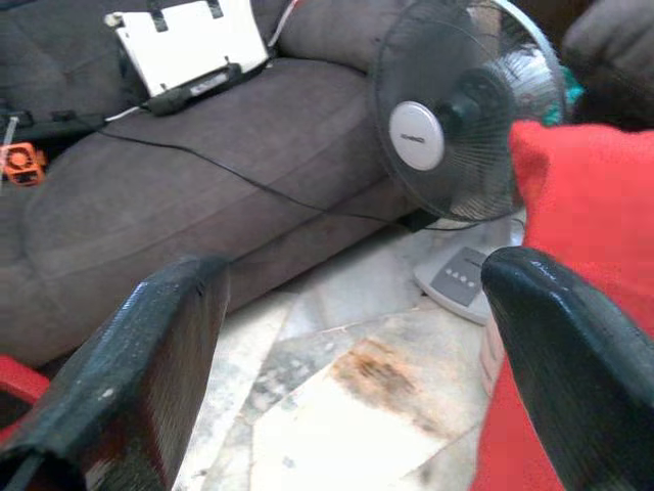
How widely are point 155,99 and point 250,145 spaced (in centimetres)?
24.5

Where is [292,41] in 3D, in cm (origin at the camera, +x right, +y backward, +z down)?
(-8.9, -98.4, -48.6)

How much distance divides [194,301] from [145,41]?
975mm

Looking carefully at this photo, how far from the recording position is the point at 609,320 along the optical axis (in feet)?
0.214

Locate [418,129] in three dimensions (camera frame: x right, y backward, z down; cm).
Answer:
(12.3, -57.8, -16.2)

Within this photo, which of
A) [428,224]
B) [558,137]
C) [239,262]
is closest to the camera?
[558,137]

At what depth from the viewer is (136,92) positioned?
0.958m

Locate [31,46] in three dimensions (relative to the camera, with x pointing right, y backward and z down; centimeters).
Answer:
(-66.2, -91.4, -44.1)

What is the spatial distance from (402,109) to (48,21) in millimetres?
850

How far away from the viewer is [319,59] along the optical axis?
0.896 meters

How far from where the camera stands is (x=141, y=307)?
0.068m

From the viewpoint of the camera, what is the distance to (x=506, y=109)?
1.650ft

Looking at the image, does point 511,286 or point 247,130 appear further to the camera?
point 247,130

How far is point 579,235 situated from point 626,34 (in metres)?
0.176

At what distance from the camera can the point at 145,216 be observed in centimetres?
67.9

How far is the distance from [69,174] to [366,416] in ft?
2.226

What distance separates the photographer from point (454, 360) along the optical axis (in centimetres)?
74.6

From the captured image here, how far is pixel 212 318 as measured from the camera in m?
0.088

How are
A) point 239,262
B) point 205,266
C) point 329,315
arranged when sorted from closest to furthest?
1. point 205,266
2. point 239,262
3. point 329,315

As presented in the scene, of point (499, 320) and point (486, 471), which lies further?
point (486, 471)

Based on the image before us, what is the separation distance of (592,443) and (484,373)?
63.8 cm

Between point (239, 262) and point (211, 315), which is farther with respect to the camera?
point (239, 262)

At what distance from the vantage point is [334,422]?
2.357 feet
